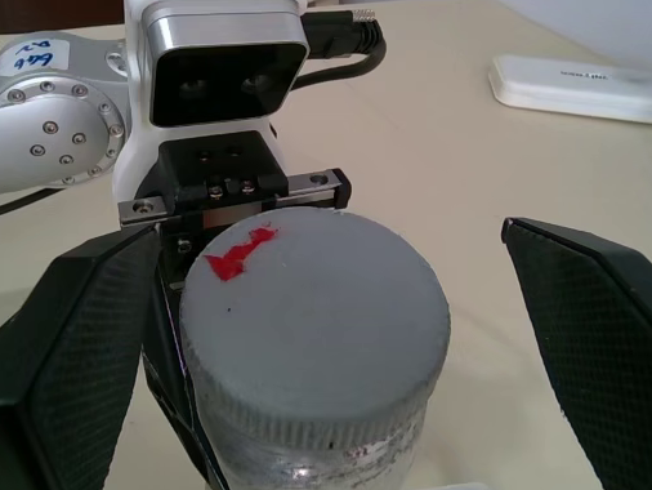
Edge to edge, the grey lid @ (317, 303) spans five centimetres.
The grey lid @ (317, 303) appears at a camera distance of nine centimetres.
